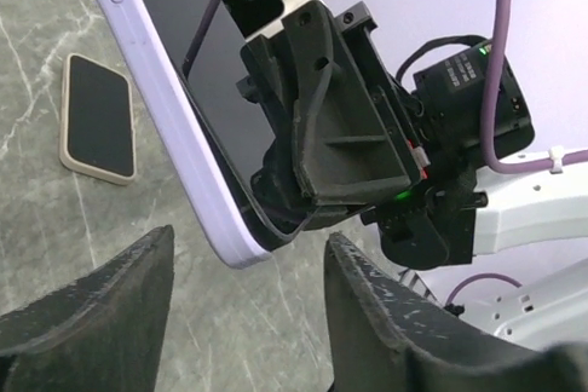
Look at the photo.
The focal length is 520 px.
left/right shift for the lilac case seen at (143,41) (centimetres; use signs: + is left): 3
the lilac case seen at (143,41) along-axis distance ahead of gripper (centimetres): 4
